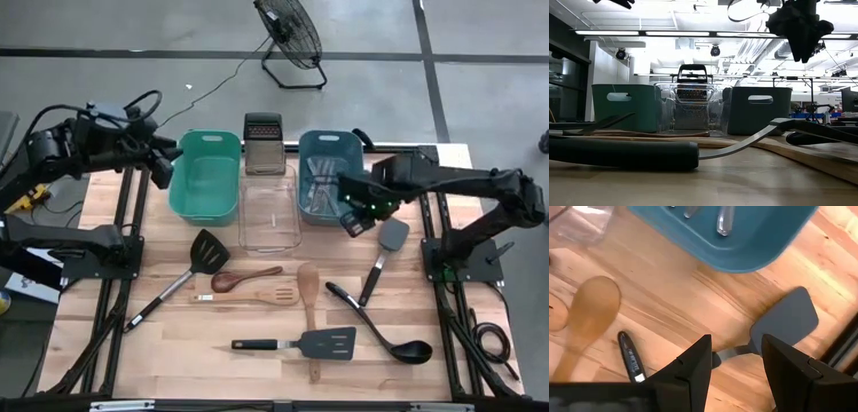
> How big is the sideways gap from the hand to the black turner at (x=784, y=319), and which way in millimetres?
right: 79 mm
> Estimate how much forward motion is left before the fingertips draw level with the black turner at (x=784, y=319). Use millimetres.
147 mm
